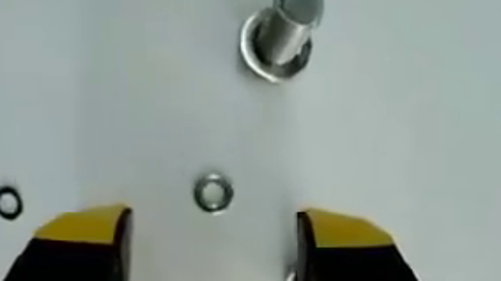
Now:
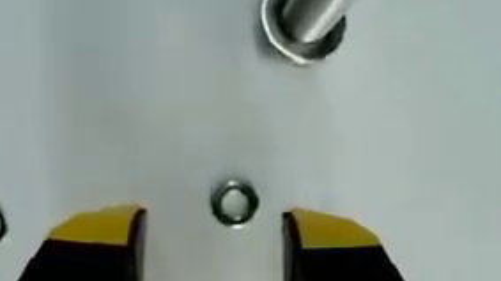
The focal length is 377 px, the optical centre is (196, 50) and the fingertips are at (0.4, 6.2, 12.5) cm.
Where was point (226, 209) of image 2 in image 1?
[206, 198]
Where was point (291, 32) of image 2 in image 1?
[264, 55]
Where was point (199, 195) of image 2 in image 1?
[184, 187]
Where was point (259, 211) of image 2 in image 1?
[234, 200]
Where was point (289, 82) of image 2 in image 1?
[262, 96]
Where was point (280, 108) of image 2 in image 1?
[255, 119]
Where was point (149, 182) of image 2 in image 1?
[143, 176]
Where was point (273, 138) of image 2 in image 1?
[248, 144]
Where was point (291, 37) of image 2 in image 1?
[264, 60]
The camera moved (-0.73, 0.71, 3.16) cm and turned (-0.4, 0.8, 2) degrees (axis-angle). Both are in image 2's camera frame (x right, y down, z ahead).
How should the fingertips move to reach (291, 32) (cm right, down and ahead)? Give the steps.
Match in image 1: (264, 55)
Lens distortion: small
Without the rotation = (264, 55) rotated by (0.4, -0.8, -2) degrees = (259, 50)
Parallax in x = 259 − 291 = -32 px
Pixels from centre = 259 − 196 = 63 px
Depth = (focal length × move right − pixels from centre × move ahead) ÷ parallax = (377 × (-0.73) − 63 × 3.16) ÷ (-32) = (-275.21 − 199.08) ÷ (-32) = -474.29 ÷ (-32) = 14.8 cm
Right of the camera = (x − centre x) × depth ÷ focal length = (291 − 196) × 14.8 ÷ 377 = 3.7 cm
Down from the camera = (y − centre y) × depth ÷ focal length = (32 − 50) × 14.8 ÷ 377 = -0.7 cm
From the fingertips = (right, down, depth) − fingertips = (3.7, -0.7, 14.8) − (0.4, 6.2, 12.5) = (3.3, -6.9, 2.3) cm
Would the fingertips close on that exact spot? no
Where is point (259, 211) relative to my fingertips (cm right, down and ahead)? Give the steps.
Match in image 1: (234, 200)
Lens distortion: too large to triangulate
Depth by eye ≈ 13.9 cm
Right of the camera ≈ 2.5 cm
Down from the camera ≈ 6.4 cm
From the fingertips = (right, down, depth) − fingertips = (2.5, 6.4, 13.9) − (0.4, 6.2, 12.5) = (2.1, 0.2, 1.4) cm
Would the fingertips close on that exact spot? maybe
